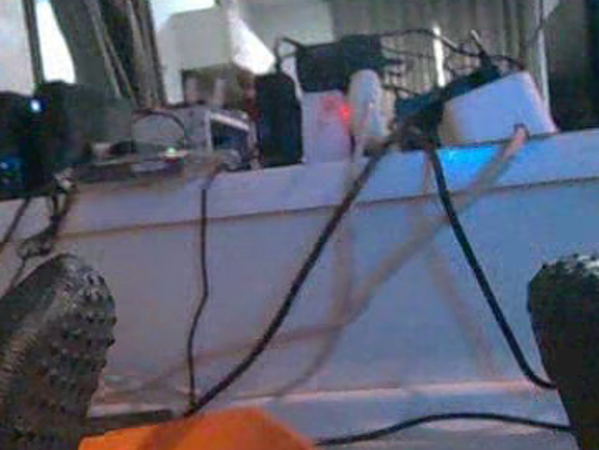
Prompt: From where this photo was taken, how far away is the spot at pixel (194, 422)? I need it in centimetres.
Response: 48.2

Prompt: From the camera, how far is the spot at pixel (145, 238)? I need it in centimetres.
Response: 56.7

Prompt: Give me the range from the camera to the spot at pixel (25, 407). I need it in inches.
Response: 2.8

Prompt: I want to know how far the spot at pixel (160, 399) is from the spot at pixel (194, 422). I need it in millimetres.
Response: 100

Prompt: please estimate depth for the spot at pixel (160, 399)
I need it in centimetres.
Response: 57.1

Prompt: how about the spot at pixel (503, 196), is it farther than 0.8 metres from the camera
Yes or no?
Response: no

